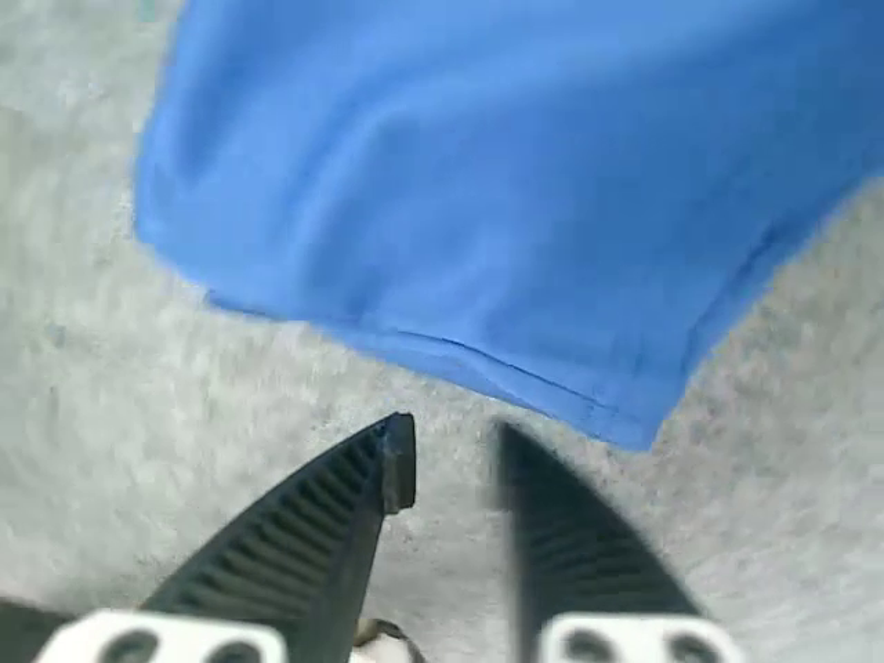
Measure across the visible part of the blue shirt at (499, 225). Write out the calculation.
Actual span ≈ 20.5 cm
Opposite edges: (134, 225), (818, 225)
Span in pixels = 818 - 134 = 684 px
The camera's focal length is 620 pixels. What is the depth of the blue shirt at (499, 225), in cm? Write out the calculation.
Distance = focal length × actual span / span in pixels = 620 × 20.5 / 684 = 18.6 cm
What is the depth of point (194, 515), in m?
0.239
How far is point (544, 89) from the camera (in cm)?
16.9
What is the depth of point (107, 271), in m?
0.197
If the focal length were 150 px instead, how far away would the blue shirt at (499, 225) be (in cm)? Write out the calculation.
Distance = focal length × actual span / span in pixels = 150 × 20.5 / 684 = 4.5 cm
